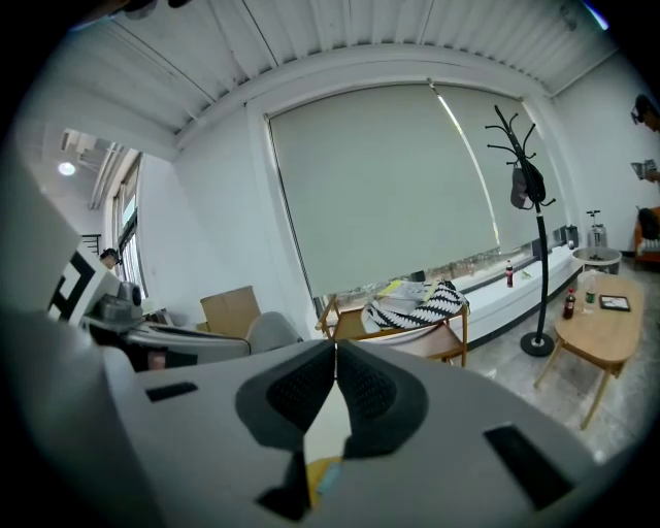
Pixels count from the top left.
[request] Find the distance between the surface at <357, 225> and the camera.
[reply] around 115 cm
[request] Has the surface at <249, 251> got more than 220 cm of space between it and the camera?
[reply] no
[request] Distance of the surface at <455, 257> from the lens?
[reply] around 108 cm
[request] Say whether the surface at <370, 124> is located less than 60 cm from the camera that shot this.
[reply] no
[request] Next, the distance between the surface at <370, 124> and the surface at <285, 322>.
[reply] around 172 cm
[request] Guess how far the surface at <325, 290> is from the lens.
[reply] around 125 cm
